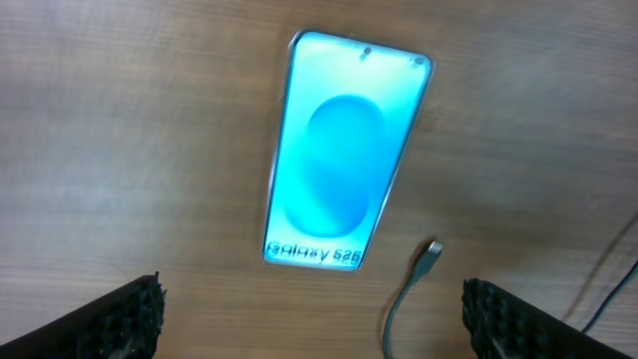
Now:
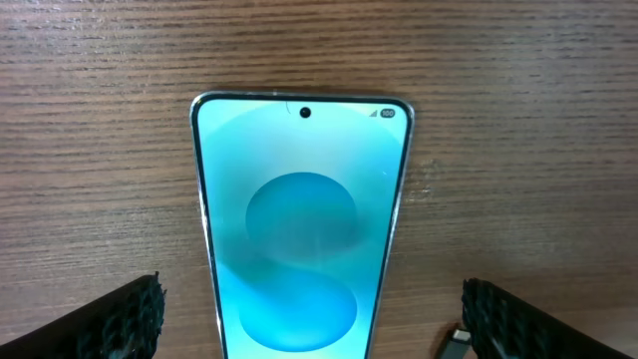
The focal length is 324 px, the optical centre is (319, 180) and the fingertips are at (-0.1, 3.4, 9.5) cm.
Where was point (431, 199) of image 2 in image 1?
[432, 136]
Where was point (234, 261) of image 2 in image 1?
[293, 157]
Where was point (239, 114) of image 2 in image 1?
[325, 46]
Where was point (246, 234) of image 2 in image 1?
[306, 137]
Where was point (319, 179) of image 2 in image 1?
[364, 103]
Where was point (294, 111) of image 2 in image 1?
[360, 49]
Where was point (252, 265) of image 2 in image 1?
[305, 161]
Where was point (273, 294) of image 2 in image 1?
[313, 187]
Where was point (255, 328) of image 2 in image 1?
[293, 213]
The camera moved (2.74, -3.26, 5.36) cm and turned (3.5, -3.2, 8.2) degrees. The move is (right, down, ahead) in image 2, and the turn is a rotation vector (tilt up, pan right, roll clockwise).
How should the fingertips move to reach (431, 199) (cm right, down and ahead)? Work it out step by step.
In image 1: (432, 136)
Lens distortion: small
Corrected for the turn = (432, 136) rotated by (-3.5, 3.2, -8.2) degrees = (445, 138)
Shift in y = 138 − 199 = -61 px
Pixels from centre = 138 − 180 = -42 px
Depth = (focal length × move down − pixels from centre × move ahead) ÷ shift = (324 × (-3.26) − (-42) × 5.36) ÷ (-61) = (-1056.24 − (-225.12)) ÷ (-61) = -831.12 ÷ (-61) = 13.6 cm
Right of the camera = (x − centre x) × depth ÷ focal length = (431 − 319) × 13.6 ÷ 324 = 4.7 cm
Down from the camera = (y − centre y) × depth ÷ focal length = (199 − 180) × 13.6 ÷ 324 = 0.8 cm
From the fingertips = (right, down, depth) − fingertips = (4.7, 0.8, 13.6) − (-0.1, 3.4, 9.5) = (4.8, -2.6, 4.1) cm
Between the fingers? no
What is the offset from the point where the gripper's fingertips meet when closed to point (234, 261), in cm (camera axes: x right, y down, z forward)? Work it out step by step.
In image 1: (293, 157)
Lens distortion: small
Corrected for the turn = (293, 157) rotated by (-3.5, 3.2, -8.2) degrees = (310, 179)
Shift in y = 179 − 261 = -82 px
Pixels from centre = 179 − 180 = -1 px
Depth = (focal length × move down − pixels from centre × move ahead) ÷ shift = (324 × (-3.26) − (-1) × 5.36) ÷ (-82) = (-1056.24 − (-5.36)) ÷ (-82) = -1050.88 ÷ (-82) = 12.8 cm
Right of the camera = (x − centre x) × depth ÷ focal length = (234 − 319) × 12.8 ÷ 324 = -3.4 cm
Down from the camera = (y − centre y) × depth ÷ focal length = (261 − 180) × 12.8 ÷ 324 = 3.2 cm
From the fingertips = (right, down, depth) − fingertips = (-3.4, 3.2, 12.8) − (-0.1, 3.4, 9.5) = (-3.3, -0.2, 3.3) cm
Between the fingers? no
